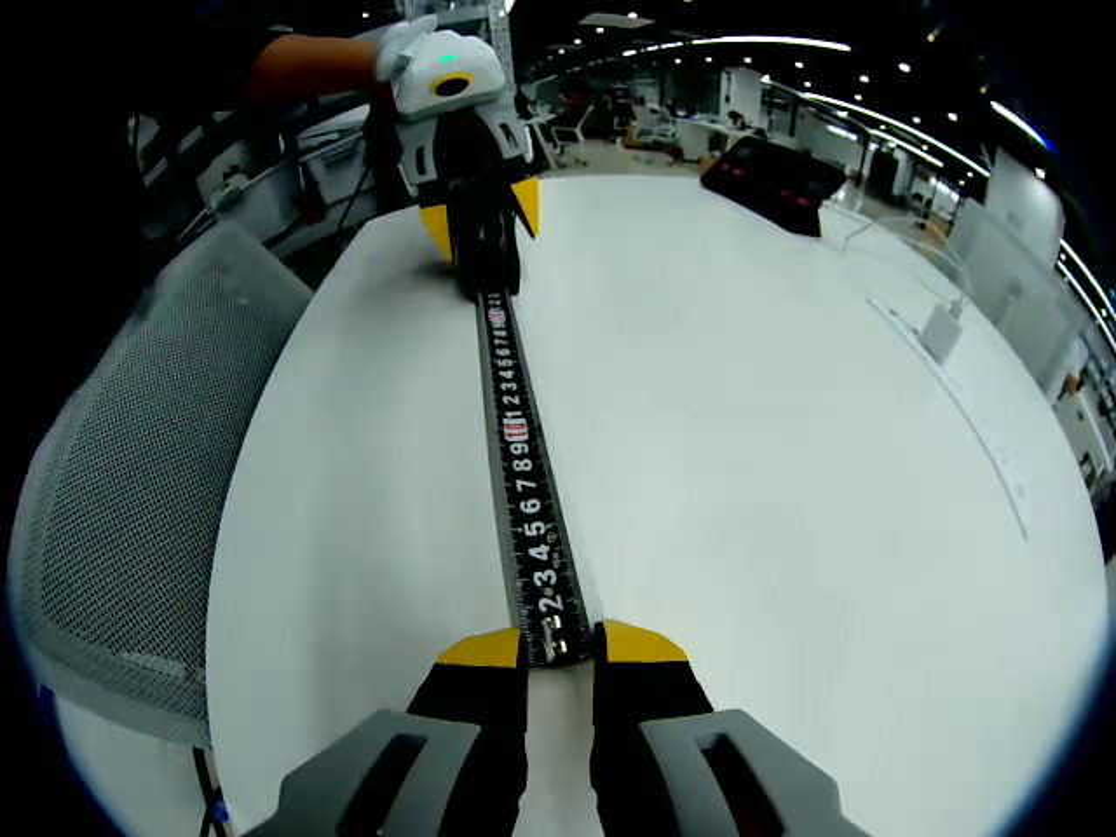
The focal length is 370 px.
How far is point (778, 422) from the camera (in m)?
0.177
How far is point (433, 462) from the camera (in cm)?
17.7
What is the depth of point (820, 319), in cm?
22.9
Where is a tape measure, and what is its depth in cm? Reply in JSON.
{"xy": [541, 574], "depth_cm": 12.9}
